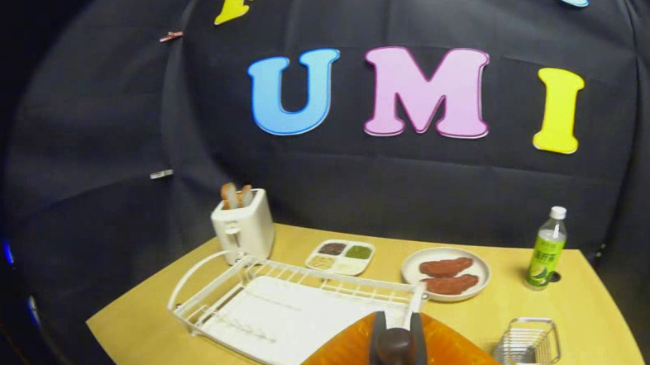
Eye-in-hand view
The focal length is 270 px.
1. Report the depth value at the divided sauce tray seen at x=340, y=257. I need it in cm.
I'd say 63.9cm.
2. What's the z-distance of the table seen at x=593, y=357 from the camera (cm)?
Roughly 17.0cm.
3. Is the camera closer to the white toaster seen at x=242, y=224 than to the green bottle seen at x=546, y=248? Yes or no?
no
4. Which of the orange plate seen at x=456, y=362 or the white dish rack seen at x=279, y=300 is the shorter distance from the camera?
The orange plate sits closer.
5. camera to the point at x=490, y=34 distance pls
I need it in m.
It's 0.550m away.
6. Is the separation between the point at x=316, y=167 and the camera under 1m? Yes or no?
yes
